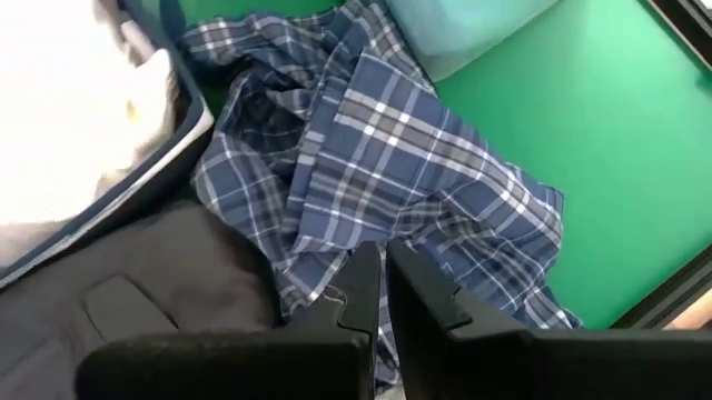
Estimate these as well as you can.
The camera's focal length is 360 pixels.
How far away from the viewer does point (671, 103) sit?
The depth is 381 mm.
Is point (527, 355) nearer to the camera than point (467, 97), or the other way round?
Should be point (527, 355).
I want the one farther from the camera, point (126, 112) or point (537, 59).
Point (537, 59) is the more distant one.
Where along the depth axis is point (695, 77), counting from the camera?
384 mm.
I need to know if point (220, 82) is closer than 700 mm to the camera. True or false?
True.
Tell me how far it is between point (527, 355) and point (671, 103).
About 482 mm apart.
